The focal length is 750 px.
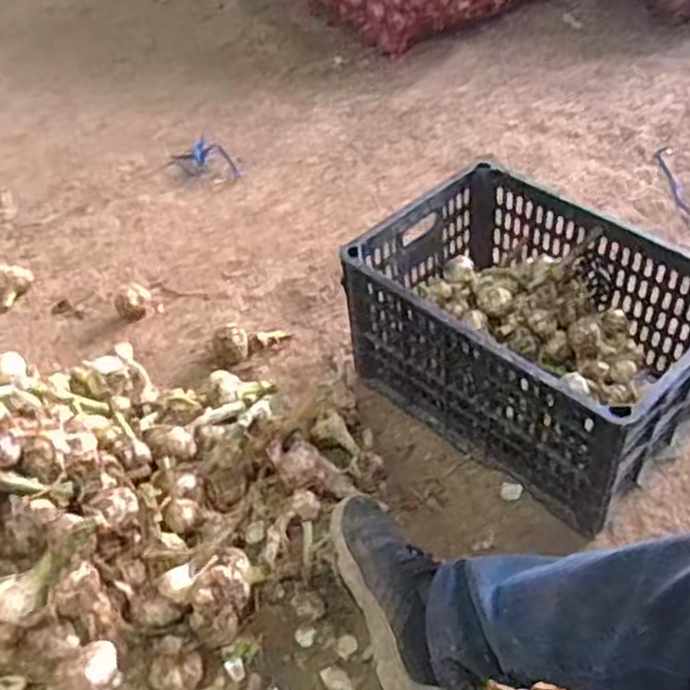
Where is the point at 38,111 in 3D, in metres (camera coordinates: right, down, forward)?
(-0.719, -0.547, 1.957)

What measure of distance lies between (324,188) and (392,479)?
769 millimetres

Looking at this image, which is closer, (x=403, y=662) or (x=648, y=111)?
(x=403, y=662)

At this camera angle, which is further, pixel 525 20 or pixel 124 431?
pixel 525 20

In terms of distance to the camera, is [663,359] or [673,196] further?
[673,196]

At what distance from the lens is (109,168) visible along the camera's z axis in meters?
1.72

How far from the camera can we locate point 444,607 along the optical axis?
0.73m

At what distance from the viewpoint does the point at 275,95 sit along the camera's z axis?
189.0 cm

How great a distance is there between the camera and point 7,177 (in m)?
1.72

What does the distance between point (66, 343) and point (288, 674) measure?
28.41 inches

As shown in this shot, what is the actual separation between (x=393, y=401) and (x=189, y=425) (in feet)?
0.95

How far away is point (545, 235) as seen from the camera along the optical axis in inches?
43.01

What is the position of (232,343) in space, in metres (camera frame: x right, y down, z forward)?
(-0.169, 0.003, 1.192)

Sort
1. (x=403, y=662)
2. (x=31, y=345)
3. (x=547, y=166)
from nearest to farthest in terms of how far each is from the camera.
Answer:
(x=403, y=662) < (x=31, y=345) < (x=547, y=166)

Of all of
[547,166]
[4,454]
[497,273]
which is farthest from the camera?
[547,166]

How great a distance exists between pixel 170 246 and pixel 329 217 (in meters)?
0.31

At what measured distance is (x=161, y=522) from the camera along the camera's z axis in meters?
0.89

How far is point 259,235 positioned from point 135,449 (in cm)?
61.1

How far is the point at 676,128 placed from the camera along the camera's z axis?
160.5 centimetres

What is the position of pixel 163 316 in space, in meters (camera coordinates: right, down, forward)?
(-0.303, -0.042, 1.335)

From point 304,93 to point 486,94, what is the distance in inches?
17.11

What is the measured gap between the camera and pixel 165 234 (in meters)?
1.52

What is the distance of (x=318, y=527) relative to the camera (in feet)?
3.13
